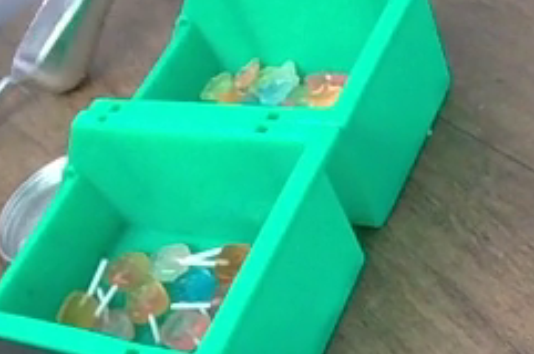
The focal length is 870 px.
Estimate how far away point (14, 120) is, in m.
0.586
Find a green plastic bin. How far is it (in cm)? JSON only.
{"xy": [329, 9], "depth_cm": 44.9}
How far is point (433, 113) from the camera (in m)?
0.439
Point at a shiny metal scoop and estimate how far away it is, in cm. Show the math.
Position in the image: (52, 56)
Edge pixels: (25, 36), (85, 78)
Apparent size = sqrt((85 - 25)^2 + (78 - 36)^2) = 73 px
Actual size ≈ 4.8 cm
Depth = focal length * actual size / apparent size = 870 * 4.8 / 73 = 57.2 cm
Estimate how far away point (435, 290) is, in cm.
38.1
